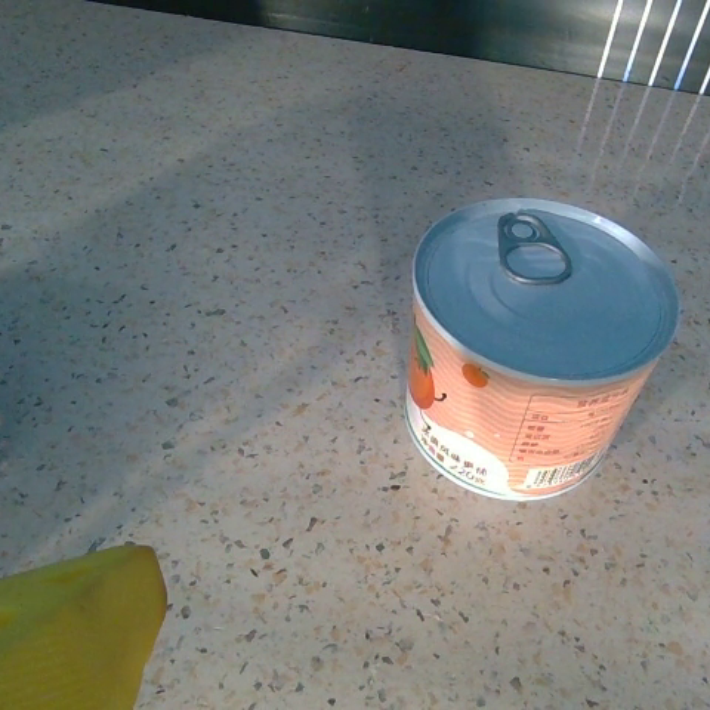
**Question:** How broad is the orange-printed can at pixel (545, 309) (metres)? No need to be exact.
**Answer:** roughly 0.07 m

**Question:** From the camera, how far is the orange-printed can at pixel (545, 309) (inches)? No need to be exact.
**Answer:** About 6 in.

